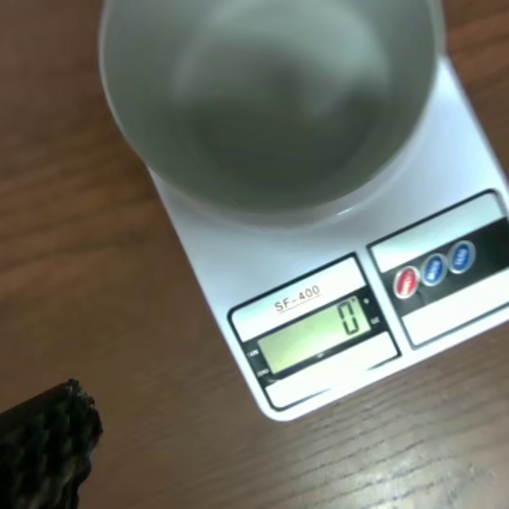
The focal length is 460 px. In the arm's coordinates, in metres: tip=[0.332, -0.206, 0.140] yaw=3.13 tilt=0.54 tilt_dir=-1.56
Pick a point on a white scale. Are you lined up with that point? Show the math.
White scale: at (347, 296)
Where the gripper would land: (317, 348)
Error right in the image ≈ 0.014 m
Error up in the image ≈ 0.025 m
Image right, in the arm's axes = (cos(yaw), sin(yaw)) = (cos(3.13), sin(3.13)) = (-1.000, 0.012)
Image up, in the arm's axes = (-sin(yaw), cos(yaw)) = (-0.012, -1.000)
Move = error right · image right + error up · image up = 0.014 · (-1.000, 0.012) + 0.025 · (-0.012, -1.000) = (-0.014, -0.025) m
Target = tip + move = (0.332, -0.206) + (-0.014, -0.025) = (0.318, -0.231) m
Distance to move = √((-0.014)² + (-0.025)²) = 0.029 m
Lined up (within 0.02 m)? 0.029 ≥ 0.02, so no
